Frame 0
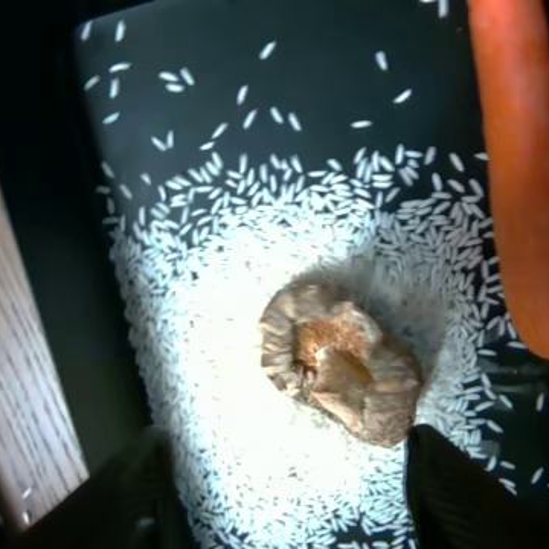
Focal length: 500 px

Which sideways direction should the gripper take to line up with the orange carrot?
Right
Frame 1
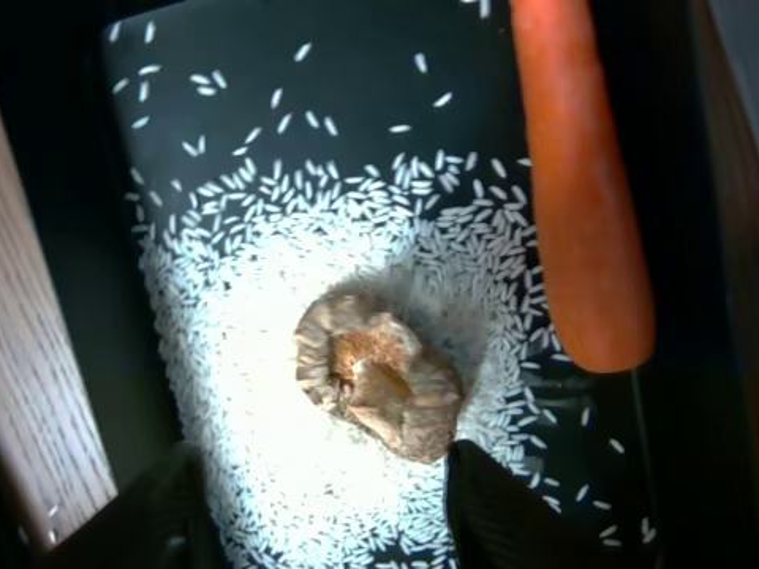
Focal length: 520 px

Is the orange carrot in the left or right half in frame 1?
Right
